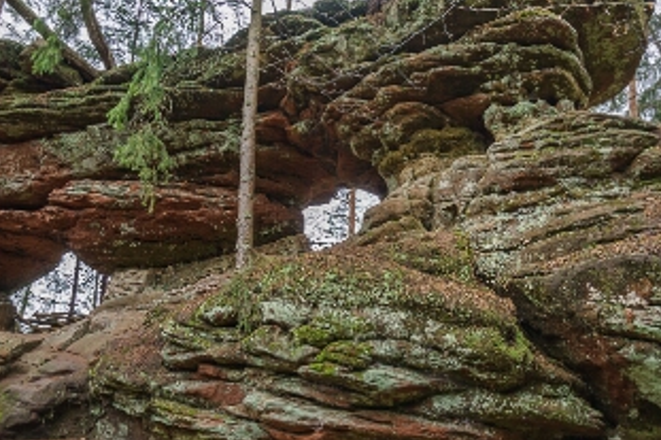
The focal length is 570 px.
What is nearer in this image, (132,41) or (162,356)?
(162,356)

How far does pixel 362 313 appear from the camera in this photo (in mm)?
5481

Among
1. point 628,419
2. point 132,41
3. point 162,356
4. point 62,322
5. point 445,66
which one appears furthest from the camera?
point 62,322

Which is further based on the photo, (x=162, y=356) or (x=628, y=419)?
(x=162, y=356)

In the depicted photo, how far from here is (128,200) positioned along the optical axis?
458 inches

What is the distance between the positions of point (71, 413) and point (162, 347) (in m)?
2.07

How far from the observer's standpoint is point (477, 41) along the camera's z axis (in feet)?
30.8

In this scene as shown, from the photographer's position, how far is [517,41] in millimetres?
9267

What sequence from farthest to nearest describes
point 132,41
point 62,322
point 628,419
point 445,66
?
1. point 62,322
2. point 132,41
3. point 445,66
4. point 628,419

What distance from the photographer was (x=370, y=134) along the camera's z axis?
33.6ft

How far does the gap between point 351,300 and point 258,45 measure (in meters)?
5.58

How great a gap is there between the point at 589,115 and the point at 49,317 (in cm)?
1226

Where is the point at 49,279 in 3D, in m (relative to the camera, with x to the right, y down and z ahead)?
(-10.18, 2.24, 20.60)

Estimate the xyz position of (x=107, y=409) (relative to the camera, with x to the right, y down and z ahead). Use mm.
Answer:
(-2709, 2315, 6738)

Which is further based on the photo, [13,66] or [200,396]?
[13,66]

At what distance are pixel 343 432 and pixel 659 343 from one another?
295 centimetres

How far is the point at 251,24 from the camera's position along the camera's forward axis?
978 cm

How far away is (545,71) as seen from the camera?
29.9 ft

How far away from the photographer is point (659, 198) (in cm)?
617

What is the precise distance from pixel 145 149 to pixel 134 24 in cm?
217

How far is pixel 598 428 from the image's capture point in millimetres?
5105

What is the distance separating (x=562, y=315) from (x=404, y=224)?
2.83 meters

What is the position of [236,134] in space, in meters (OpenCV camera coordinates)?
(-1.93, -1.71, 11.94)
